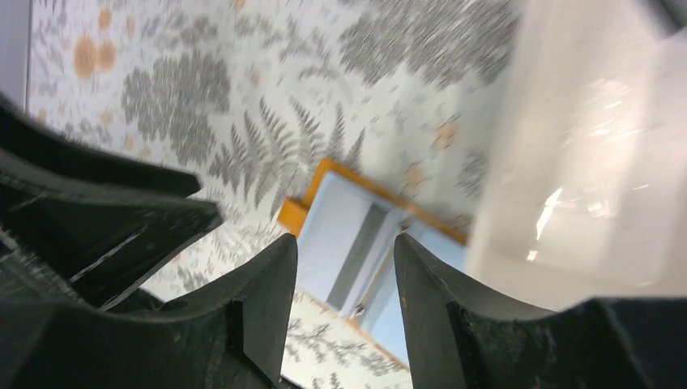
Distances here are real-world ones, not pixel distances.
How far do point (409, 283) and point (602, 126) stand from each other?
153mm

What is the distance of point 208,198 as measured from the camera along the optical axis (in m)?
0.323

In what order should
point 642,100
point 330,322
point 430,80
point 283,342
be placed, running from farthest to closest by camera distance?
point 330,322 > point 430,80 > point 642,100 > point 283,342

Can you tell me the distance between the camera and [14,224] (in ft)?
0.478

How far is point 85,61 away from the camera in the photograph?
39.2 centimetres

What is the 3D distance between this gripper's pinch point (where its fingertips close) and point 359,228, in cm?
9.6

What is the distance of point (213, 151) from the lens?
31.5 cm

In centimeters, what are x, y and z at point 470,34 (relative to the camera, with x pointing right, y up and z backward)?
(7.6, 10.1, -21.4)

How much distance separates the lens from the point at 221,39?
301mm

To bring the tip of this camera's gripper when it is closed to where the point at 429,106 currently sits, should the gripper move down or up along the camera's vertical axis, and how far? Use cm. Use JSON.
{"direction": "up", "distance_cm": 7.8}

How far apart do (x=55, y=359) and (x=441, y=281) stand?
78 mm

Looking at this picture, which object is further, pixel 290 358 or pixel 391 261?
pixel 290 358

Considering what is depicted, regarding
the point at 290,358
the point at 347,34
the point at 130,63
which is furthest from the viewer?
the point at 130,63

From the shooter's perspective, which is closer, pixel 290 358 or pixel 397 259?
pixel 397 259

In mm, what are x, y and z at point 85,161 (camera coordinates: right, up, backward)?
(-153, 22, -203)

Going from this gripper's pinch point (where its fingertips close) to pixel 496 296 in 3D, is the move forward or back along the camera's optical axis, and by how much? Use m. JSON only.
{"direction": "back", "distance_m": 0.068}

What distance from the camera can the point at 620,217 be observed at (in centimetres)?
18.5

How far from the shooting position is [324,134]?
0.264m

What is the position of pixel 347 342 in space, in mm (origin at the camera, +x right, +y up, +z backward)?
(1, -111, -271)

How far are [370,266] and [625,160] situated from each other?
0.522ft

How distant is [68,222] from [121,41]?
285 mm

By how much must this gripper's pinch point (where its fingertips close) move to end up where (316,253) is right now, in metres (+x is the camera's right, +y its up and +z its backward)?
(-0.022, -0.022, -0.112)

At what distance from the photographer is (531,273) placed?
0.689ft

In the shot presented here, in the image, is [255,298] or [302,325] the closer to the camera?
[255,298]

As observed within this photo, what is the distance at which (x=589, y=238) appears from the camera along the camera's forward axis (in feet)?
0.630

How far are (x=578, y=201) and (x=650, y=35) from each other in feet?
0.292

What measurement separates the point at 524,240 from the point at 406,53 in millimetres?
140
